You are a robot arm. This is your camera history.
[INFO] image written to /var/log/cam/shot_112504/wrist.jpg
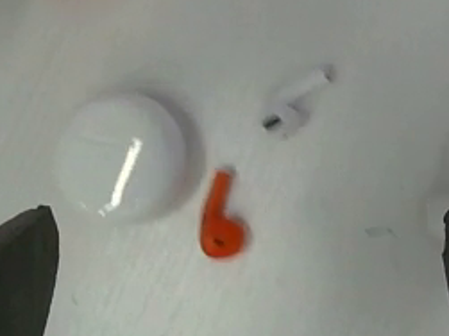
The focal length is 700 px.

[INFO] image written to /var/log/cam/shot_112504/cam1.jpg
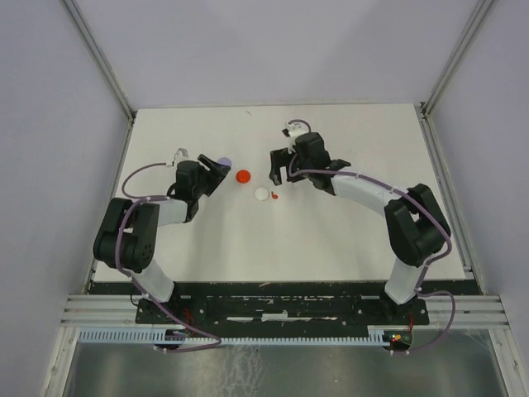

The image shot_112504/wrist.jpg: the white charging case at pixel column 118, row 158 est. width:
4.7 cm
